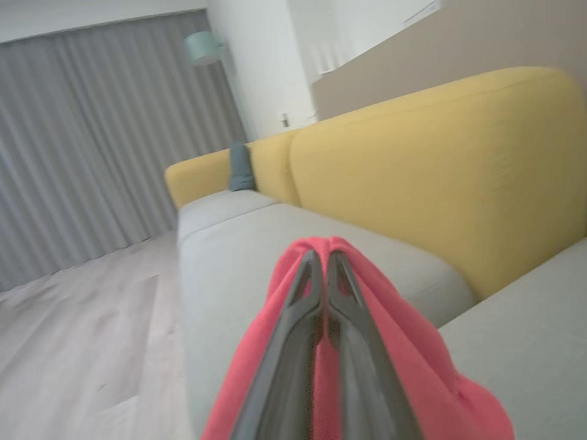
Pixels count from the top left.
In this image, the depth of the spot at pixel <277, 60> is roughly 1.98m.
In this image, the depth of the yellow backrest at pixel <452, 171> is roughly 0.57m.
In this image, the depth of the spot at pixel <156, 75> is roughly 3.19m.
In this image, the depth of the spot at pixel <199, 239> is roughly 1.23m.
